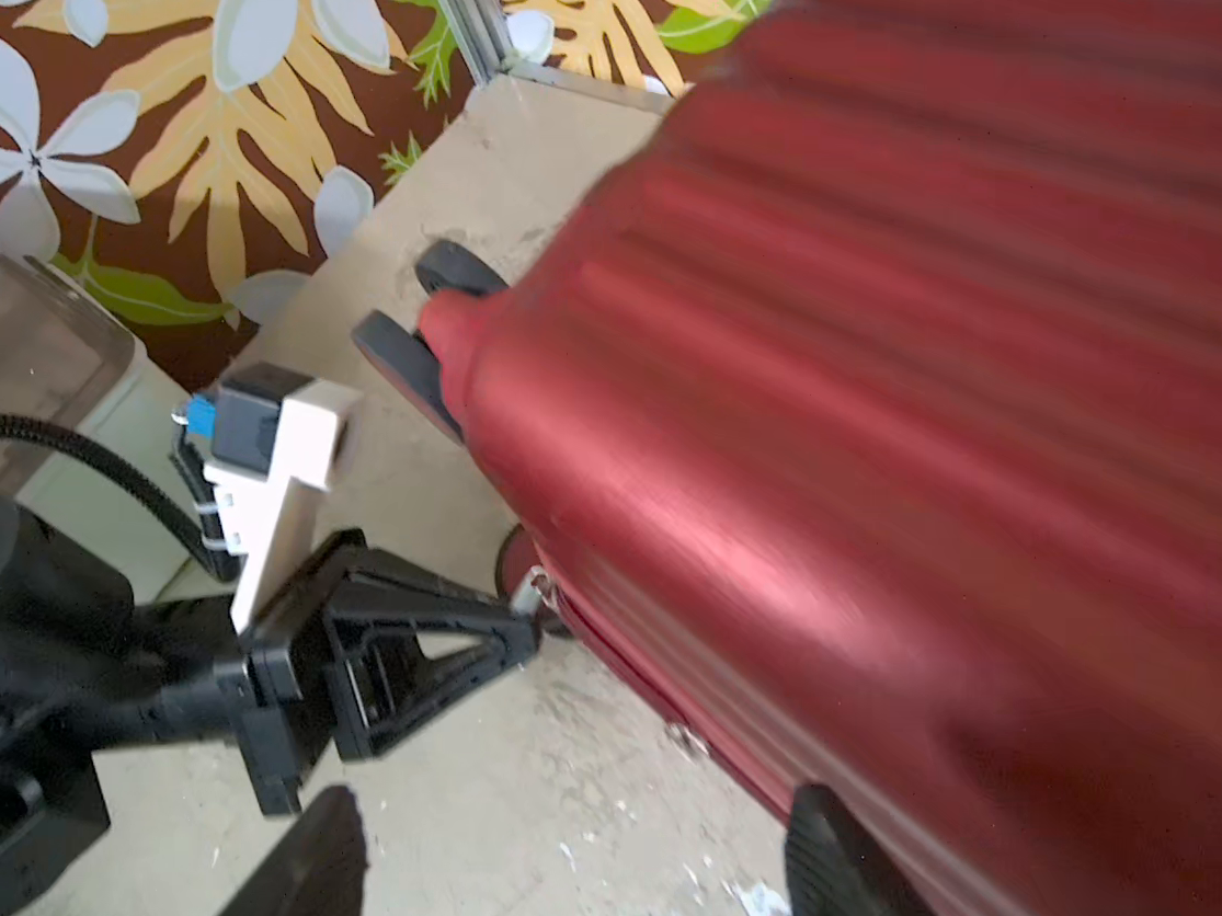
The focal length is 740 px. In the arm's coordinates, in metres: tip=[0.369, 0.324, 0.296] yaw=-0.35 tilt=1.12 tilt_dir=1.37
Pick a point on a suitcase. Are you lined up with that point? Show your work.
Suitcase: at (1038, 419)
Going straight down, the gripper lands at: (644, 866)
Offset right in the image ≈ 0.081 m
Offset up in the image ≈ 0.066 m
Image right, in the arm's axes = (cos(yaw), sin(yaw)) = (cos(-0.35), sin(-0.35)) = (0.939, -0.343)
Image up, in the arm's axes = (-sin(yaw), cos(yaw)) = (0.343, 0.939)
Move = offset right × image right + offset up × image up = 0.081 × (0.939, -0.343) + 0.066 × (0.343, 0.939) = (0.099, 0.034) m
New position = tip + move = (0.369, 0.324) + (0.099, 0.034) = (0.468, 0.358) m
Length of the move = √(0.099² + 0.034²) = 0.105 m
Lined up (within 0.02 m)? 0.105 ≥ 0.02, so no
